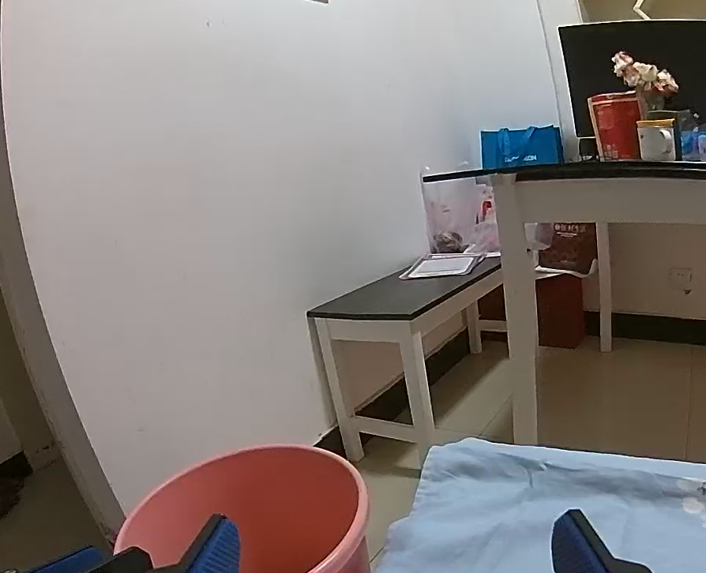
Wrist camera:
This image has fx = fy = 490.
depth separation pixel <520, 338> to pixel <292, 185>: 34.3 cm
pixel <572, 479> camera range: 34.5 cm
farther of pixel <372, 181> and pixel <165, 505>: pixel <372, 181>
